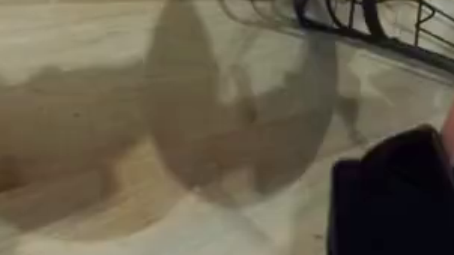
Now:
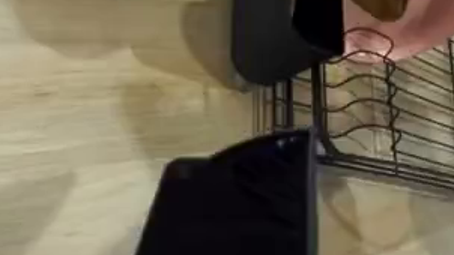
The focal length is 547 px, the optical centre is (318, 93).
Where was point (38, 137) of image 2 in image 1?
out of view
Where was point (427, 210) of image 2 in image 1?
[431, 96]
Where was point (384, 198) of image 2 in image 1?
[391, 78]
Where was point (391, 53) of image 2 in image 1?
out of view
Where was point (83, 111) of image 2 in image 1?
out of view
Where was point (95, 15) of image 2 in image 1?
out of view
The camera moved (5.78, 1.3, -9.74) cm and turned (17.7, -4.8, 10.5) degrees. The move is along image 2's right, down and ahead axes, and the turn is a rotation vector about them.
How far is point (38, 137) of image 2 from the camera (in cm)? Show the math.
Match in image 1: out of view, so can't triangulate
Estimated depth: about 37.3 cm
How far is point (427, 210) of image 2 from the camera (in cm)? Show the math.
Match in image 1: (431, 96)
Lens distortion: small
With the camera's turn undone = (431, 96) rotated by (-17.7, 4.8, -10.5) degrees = (501, 245)
Disparity in x = 501 - 427 = 74 px
Pixels from centre = 501 - 318 = 183 px
Depth = (focal length * move right - pixels from centre * move ahead) / disparity = (547 * 5.78 - 183 * (-9.74)) / 74 = (3161.66 - (-1782.42)) / 74 = 4944.08 / 74 = 66.8 cm
